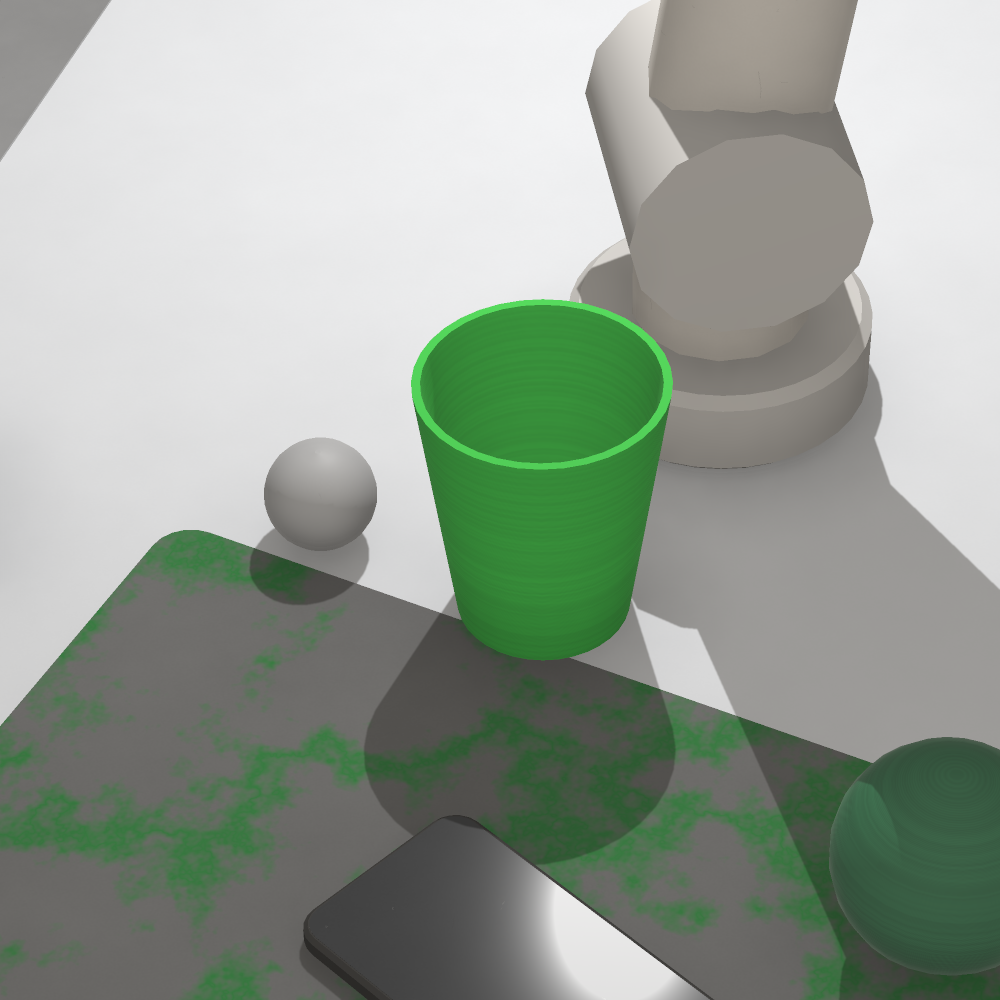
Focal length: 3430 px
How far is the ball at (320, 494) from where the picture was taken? 1186 millimetres
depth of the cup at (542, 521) 1115 millimetres
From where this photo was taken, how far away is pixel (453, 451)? 1105 millimetres
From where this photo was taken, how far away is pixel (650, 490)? 1140 millimetres
